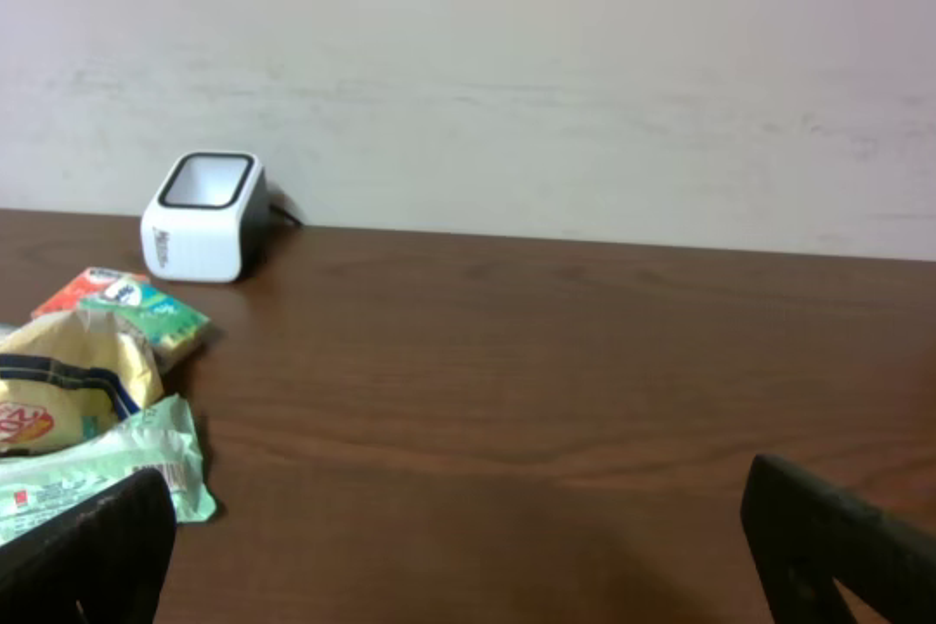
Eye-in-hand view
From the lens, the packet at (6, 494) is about 10.1 in away.
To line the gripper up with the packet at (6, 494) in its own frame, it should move 8.0 in left and 4.4 in down.
